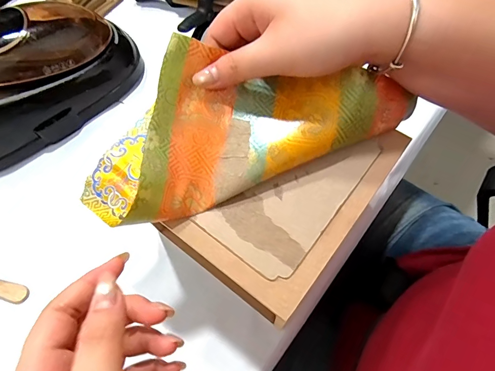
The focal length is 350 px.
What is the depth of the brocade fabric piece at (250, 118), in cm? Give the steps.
Opposite edges: (91, 211), (394, 80)
Real size ≈ 24.9 cm
Apparent size = √((394 - 91)² + (211 - 80)²) = 330 px
Distance = focal length × real size / apparent size = 350 × 24.9 / 330 = 26.4 cm
